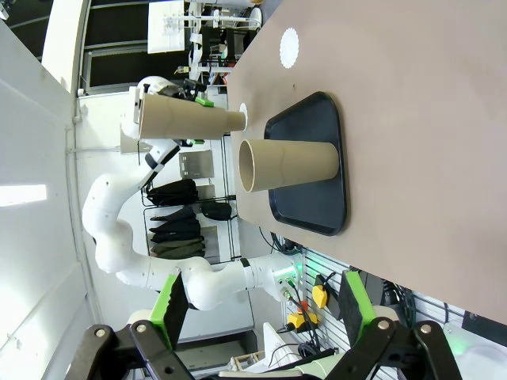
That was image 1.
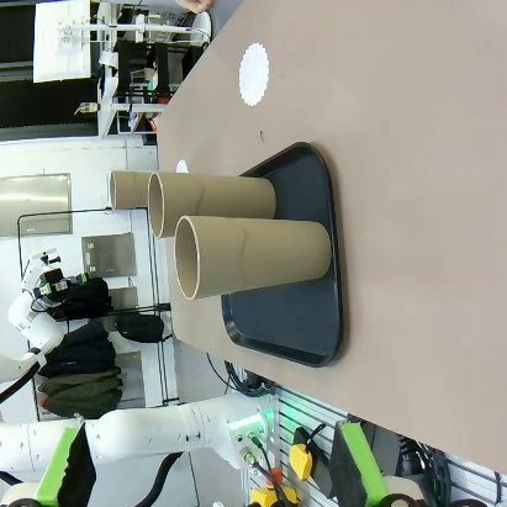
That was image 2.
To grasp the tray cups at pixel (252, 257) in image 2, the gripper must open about 7.3 centimetres.
